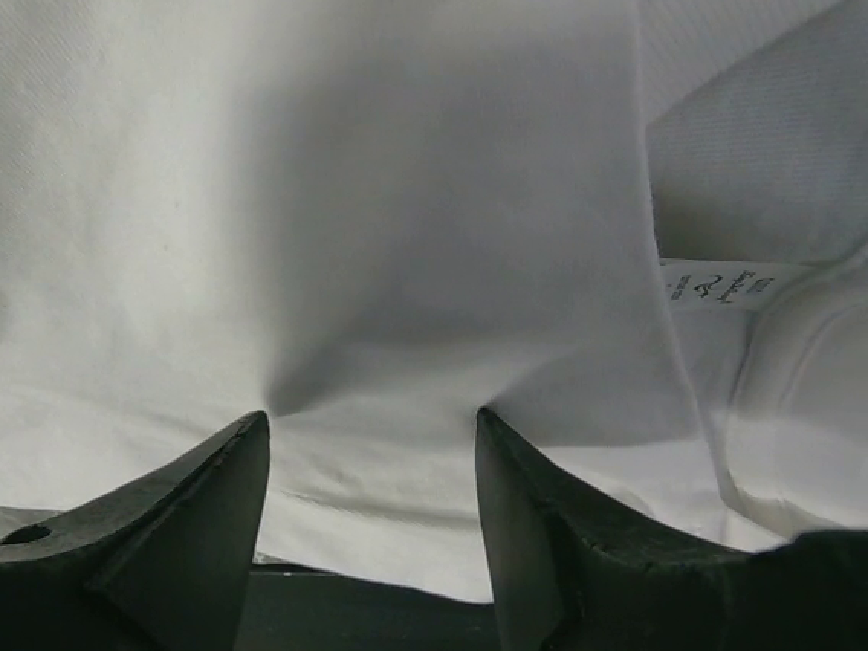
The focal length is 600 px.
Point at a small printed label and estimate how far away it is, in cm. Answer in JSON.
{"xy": [696, 283], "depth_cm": 11.2}
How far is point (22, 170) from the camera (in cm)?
11.5
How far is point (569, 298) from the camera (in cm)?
11.7
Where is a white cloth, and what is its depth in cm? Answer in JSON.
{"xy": [346, 211], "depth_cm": 11.1}
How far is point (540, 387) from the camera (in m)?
0.136
